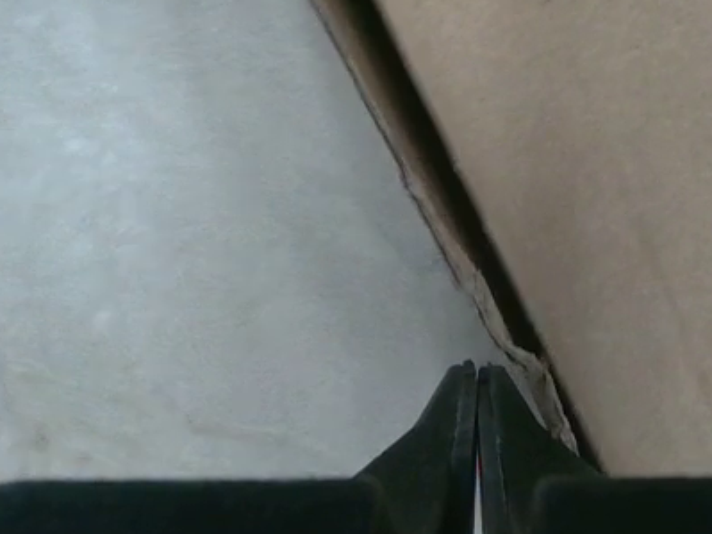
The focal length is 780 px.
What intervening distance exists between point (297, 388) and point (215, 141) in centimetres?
5.3

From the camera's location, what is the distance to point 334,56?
14.4cm

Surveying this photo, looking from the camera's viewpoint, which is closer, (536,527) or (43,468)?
(536,527)

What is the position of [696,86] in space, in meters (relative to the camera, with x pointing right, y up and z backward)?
(0.067, 0.036, -0.144)

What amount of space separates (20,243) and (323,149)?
0.060 m

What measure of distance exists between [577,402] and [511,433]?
0.067 meters

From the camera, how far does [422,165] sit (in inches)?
5.94

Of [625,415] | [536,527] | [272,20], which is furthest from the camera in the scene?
[625,415]

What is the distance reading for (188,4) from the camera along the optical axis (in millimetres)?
142

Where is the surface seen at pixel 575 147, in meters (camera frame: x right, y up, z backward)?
(0.044, 0.024, -0.148)

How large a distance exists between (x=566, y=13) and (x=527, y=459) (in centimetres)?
8.8

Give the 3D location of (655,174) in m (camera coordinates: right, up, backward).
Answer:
(0.061, 0.019, -0.149)

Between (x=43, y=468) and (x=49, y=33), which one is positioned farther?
(x=43, y=468)

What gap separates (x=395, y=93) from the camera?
14.7cm

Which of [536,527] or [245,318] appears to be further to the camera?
[245,318]

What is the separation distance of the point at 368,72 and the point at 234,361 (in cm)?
6.4

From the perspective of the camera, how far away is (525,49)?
0.143 metres

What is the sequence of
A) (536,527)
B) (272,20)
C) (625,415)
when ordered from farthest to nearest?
(625,415)
(272,20)
(536,527)

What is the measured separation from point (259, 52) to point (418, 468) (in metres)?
0.085

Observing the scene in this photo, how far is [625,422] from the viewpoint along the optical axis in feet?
0.541

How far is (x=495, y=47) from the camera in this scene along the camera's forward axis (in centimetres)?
14.3

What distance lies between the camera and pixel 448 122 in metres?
0.148

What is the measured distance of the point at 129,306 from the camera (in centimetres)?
16.1
